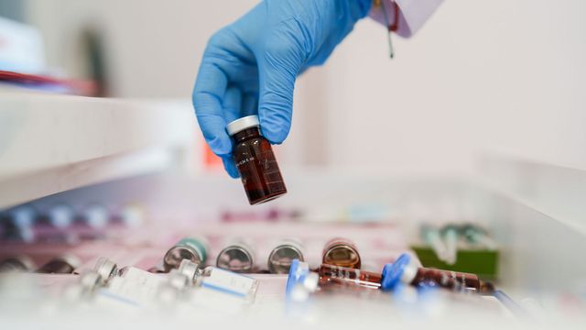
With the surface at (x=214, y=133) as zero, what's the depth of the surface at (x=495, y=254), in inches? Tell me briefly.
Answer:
By about 3.1 inches.
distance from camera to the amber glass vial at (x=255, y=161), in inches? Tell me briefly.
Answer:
It's 16.3 inches away.
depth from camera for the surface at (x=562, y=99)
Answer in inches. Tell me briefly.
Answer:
I'd say 18.6 inches.
